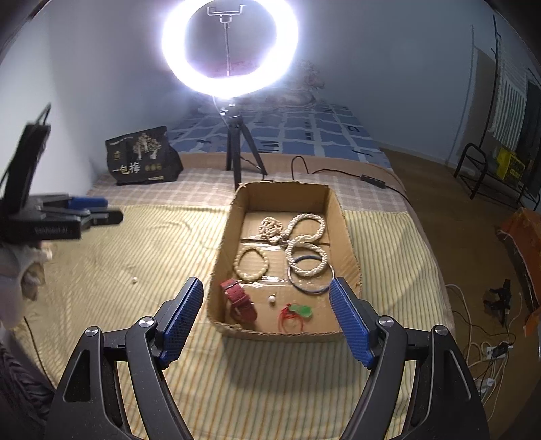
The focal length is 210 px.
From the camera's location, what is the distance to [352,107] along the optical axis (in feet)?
4.44

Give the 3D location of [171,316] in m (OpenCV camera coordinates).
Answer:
(-0.040, 0.039, 0.075)

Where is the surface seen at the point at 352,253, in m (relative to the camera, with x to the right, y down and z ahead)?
(0.115, 0.038, 0.260)

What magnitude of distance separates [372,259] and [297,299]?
152 mm

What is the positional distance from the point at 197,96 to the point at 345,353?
1.31 m

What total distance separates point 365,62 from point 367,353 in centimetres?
174.9

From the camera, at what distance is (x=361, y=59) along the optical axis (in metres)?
1.05

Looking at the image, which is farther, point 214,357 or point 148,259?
point 148,259

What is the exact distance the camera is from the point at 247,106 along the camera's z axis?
1.04m

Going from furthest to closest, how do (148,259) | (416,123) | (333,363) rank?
1. (416,123)
2. (148,259)
3. (333,363)

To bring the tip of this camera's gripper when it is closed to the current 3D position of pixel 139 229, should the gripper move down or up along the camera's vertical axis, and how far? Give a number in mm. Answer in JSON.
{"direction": "up", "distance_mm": 26}

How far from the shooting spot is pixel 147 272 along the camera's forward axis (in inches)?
12.18

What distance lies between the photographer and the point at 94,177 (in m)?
0.54

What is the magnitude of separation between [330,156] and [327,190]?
325 mm

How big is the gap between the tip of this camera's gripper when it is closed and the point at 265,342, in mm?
155

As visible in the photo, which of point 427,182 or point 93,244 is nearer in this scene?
point 93,244

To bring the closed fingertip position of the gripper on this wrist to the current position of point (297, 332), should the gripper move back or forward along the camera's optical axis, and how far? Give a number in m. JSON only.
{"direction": "forward", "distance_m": 0.110}

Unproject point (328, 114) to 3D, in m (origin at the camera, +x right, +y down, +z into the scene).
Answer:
(0.367, -0.652, 1.070)

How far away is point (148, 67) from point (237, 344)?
1085mm

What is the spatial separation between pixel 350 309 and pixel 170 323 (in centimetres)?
7.8

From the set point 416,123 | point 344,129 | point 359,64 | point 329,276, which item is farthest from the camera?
point 416,123

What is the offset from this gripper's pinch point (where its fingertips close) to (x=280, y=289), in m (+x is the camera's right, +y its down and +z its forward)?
(0.019, 0.056, 0.156)

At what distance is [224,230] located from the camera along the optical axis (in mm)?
291

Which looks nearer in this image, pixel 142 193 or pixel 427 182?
pixel 142 193

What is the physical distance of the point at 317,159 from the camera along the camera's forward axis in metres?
0.58

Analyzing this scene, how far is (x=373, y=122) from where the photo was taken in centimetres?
138.7

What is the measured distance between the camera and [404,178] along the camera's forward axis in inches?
45.66
